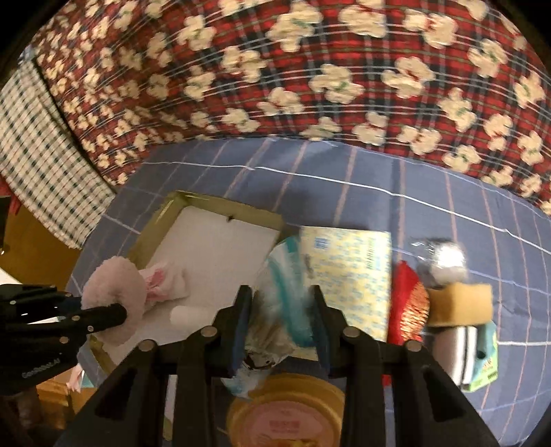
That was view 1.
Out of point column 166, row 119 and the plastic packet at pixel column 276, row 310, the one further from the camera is point column 166, row 119.
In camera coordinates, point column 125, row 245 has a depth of 32.8 cm.
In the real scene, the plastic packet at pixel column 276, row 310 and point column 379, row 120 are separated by 33.1 cm, point to point.
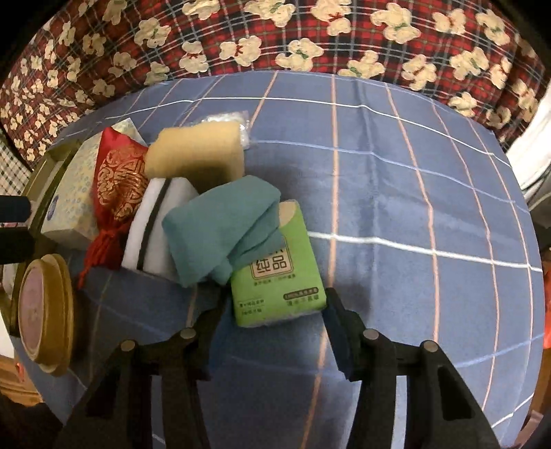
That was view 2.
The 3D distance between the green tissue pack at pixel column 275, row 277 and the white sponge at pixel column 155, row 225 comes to 6.9 cm.
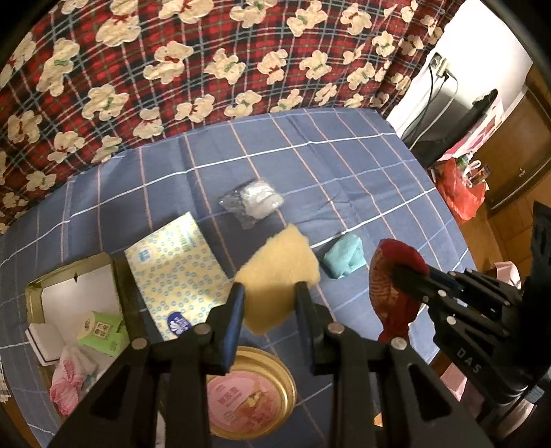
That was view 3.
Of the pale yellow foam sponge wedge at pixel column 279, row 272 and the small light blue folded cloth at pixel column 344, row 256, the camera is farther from the small light blue folded cloth.
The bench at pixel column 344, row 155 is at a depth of 38.2 cm.
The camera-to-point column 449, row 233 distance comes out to 36.0 cm.
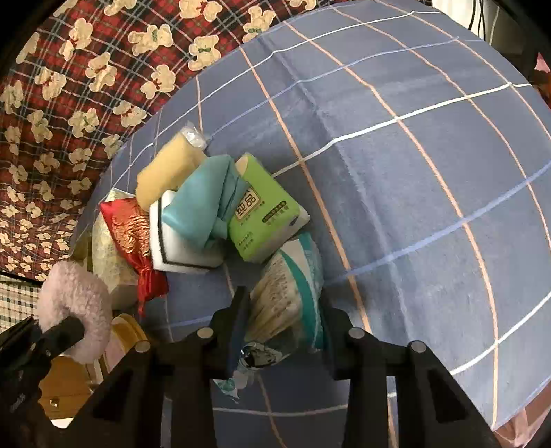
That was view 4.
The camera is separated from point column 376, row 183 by 13.2 cm.
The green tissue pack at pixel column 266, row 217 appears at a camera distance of 13.2 cm.
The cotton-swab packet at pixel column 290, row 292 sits 8.9 cm from the camera.
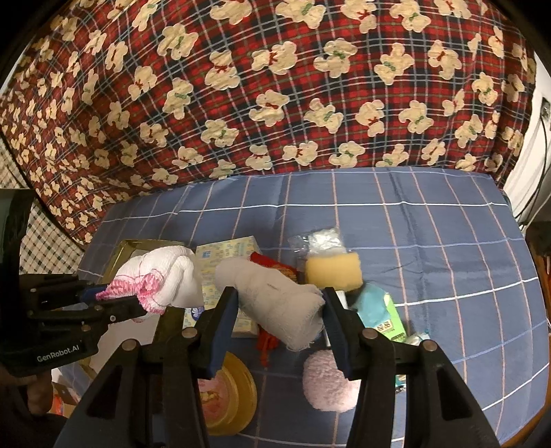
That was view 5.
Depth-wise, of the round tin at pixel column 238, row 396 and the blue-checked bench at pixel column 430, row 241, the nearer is the round tin.
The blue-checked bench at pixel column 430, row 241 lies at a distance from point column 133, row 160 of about 64.2 cm.
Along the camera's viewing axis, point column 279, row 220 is 36.6 cm out.
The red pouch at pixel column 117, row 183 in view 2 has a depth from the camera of 12.3 cm.
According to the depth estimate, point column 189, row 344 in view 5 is 6.5 cm from the camera.
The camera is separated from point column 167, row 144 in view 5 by 37.7 cm.
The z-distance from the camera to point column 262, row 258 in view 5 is 25.0 cm.
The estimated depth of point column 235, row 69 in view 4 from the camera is 24.6 cm.
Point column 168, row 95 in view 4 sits 31.8 cm from the camera.
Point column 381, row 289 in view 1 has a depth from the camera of 16.2 cm.
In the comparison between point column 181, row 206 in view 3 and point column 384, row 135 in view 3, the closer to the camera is point column 181, row 206 in view 3.
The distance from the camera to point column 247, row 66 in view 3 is 27.4 cm.
